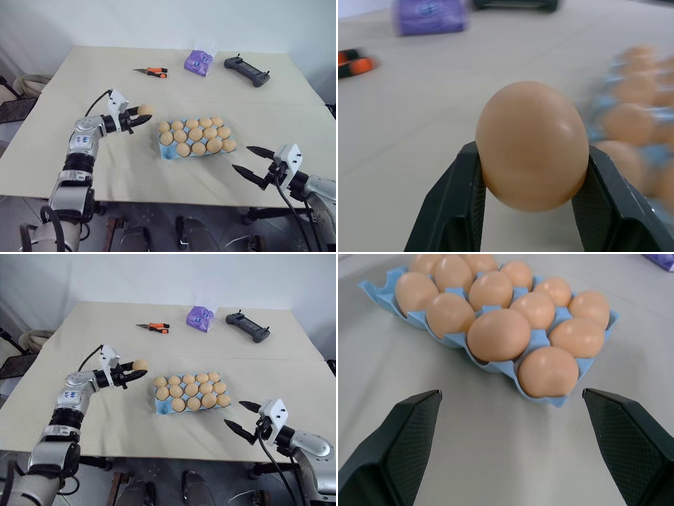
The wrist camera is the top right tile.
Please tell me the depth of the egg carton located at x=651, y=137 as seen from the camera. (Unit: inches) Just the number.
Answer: 6.1
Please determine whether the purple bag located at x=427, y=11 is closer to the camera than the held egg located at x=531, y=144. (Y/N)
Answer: N
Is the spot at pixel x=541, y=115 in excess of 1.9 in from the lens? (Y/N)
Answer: Y
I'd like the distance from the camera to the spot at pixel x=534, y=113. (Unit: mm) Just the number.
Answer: 72
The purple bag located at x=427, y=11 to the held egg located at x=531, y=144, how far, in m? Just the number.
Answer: 0.406
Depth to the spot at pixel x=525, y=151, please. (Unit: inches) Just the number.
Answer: 2.8
